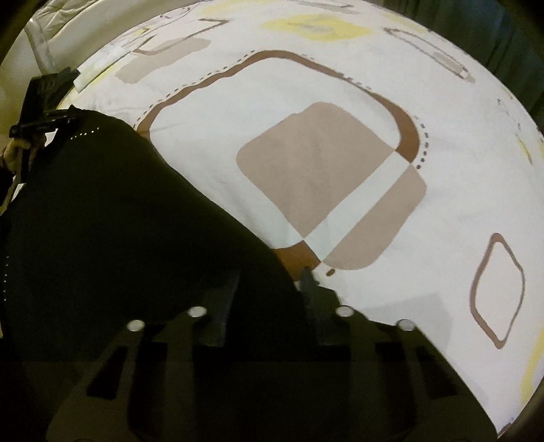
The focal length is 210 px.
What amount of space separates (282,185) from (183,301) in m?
0.097

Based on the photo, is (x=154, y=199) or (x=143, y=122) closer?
(x=154, y=199)

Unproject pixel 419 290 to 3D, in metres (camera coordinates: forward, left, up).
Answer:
(0.107, -0.095, -0.046)

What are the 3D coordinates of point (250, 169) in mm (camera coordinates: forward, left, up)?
(143, 16, 34)

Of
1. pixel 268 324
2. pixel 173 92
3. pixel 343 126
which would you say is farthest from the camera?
pixel 173 92

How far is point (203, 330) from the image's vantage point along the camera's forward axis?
2.60 inches

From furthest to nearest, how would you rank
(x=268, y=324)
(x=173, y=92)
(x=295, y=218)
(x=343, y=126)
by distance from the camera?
(x=173, y=92) → (x=343, y=126) → (x=295, y=218) → (x=268, y=324)

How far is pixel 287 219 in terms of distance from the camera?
5.07 inches

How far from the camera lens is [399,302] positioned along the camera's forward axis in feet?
0.347

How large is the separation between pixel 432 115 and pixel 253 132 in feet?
0.672

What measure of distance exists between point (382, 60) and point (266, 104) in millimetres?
214

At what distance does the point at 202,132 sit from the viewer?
160mm

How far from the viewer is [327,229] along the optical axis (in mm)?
125

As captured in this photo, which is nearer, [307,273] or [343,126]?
[307,273]

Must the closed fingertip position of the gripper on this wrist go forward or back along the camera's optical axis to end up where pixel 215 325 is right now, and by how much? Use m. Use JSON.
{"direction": "back", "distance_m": 0.061}

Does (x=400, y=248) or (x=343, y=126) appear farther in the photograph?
(x=343, y=126)

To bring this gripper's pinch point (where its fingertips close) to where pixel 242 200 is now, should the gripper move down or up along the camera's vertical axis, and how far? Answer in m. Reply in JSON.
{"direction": "up", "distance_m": 0.049}

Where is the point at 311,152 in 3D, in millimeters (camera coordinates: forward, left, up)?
(146, -29, 48)

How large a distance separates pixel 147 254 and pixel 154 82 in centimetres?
24.2

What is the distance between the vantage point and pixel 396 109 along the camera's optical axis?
0.165 meters

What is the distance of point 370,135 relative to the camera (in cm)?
15.2

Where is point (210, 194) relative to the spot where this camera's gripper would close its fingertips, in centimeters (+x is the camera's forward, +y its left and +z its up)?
(0.8, 4.3, 5.3)

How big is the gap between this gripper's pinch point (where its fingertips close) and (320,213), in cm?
5.0

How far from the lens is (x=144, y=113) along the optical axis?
181 millimetres

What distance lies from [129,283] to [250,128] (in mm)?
150

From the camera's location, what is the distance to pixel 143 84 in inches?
8.33

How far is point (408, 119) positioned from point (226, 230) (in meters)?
0.199
